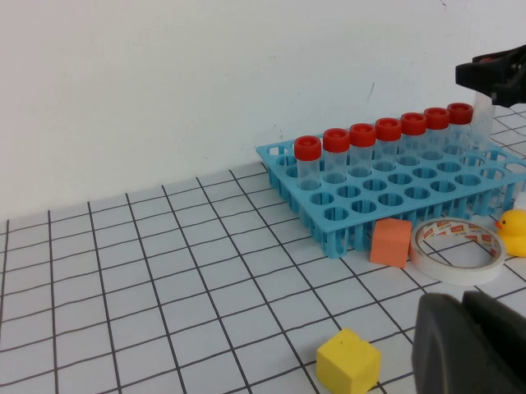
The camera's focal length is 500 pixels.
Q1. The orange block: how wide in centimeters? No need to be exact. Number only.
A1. 3

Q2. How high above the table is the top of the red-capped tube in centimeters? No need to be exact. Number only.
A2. 9

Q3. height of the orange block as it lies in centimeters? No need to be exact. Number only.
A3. 3

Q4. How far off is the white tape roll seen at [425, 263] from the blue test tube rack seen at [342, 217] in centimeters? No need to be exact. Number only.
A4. 9

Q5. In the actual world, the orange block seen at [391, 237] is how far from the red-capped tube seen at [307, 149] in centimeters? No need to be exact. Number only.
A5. 12

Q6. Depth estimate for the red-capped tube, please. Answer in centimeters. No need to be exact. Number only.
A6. 52

